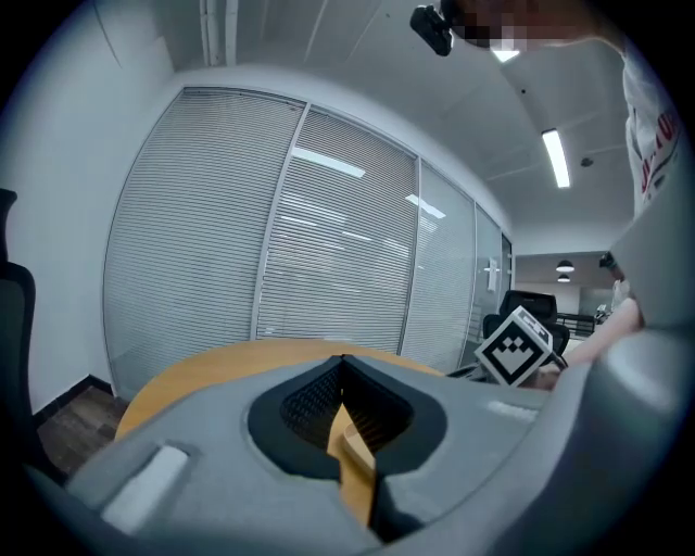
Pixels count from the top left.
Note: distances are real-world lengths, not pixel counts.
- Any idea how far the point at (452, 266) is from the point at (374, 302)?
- Roughly 101.5 cm.
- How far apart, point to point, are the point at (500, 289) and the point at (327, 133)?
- Roughly 323.7 cm.
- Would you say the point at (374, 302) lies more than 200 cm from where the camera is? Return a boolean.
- False
